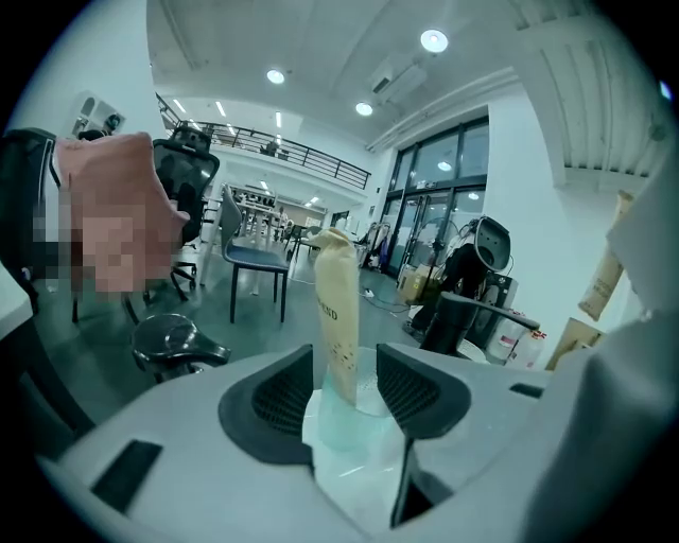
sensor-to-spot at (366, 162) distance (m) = 5.6
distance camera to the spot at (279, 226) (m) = 5.5
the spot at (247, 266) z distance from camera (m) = 0.8
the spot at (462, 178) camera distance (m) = 2.7
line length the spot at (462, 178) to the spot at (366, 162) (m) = 4.0
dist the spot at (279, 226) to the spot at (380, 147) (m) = 4.8
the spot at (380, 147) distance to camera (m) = 5.1
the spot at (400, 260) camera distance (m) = 4.2
